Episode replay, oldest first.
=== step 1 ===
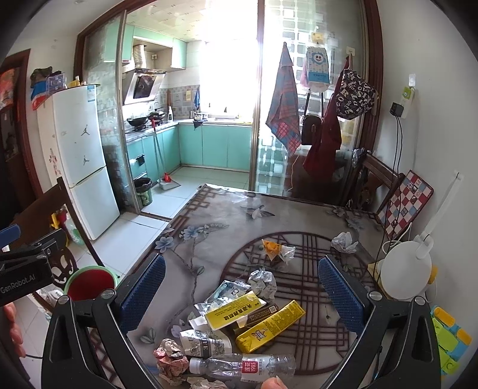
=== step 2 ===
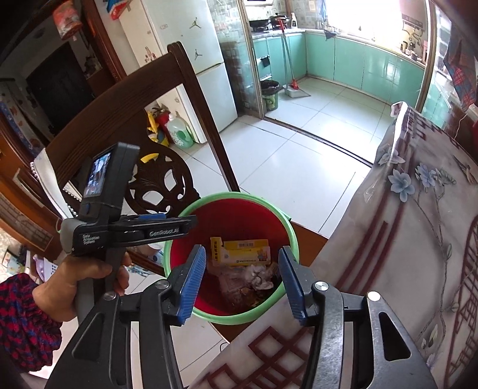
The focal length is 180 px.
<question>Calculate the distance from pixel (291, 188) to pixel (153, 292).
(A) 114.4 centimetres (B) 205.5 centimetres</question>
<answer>(A) 114.4 centimetres</answer>
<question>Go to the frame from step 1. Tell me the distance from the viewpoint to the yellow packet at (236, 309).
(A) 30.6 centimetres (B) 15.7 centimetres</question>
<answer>(A) 30.6 centimetres</answer>
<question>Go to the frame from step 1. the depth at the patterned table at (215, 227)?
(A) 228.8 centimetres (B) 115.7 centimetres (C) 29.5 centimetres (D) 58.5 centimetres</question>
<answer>(D) 58.5 centimetres</answer>
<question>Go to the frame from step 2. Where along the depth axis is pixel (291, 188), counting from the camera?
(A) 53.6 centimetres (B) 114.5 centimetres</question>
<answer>(B) 114.5 centimetres</answer>
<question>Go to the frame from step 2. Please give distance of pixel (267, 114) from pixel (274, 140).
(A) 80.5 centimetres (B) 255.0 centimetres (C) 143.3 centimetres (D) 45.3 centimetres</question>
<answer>(D) 45.3 centimetres</answer>
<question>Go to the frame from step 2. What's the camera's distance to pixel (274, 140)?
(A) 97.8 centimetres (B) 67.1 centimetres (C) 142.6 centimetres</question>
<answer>(C) 142.6 centimetres</answer>
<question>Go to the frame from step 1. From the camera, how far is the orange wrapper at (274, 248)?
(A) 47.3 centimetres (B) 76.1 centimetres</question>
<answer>(A) 47.3 centimetres</answer>
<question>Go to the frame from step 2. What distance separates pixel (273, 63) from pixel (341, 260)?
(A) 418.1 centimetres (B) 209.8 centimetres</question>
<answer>(B) 209.8 centimetres</answer>
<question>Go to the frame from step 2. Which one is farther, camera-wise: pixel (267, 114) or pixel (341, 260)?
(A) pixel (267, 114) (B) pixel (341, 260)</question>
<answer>(A) pixel (267, 114)</answer>
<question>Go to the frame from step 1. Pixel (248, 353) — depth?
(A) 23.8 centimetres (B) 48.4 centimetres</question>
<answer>(A) 23.8 centimetres</answer>
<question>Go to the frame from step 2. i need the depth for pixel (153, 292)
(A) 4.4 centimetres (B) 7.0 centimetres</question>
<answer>(B) 7.0 centimetres</answer>
